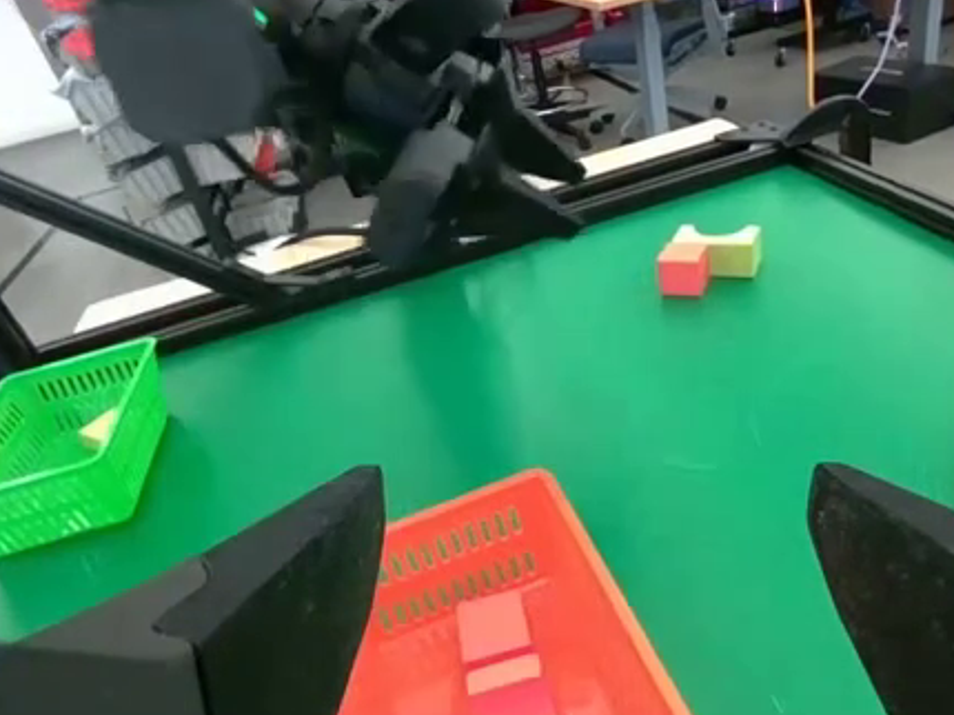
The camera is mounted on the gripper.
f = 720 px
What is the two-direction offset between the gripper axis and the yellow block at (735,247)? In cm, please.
Right: 14.0 centimetres; down: 4.4 centimetres.
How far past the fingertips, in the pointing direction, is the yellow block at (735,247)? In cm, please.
41.3 centimetres.
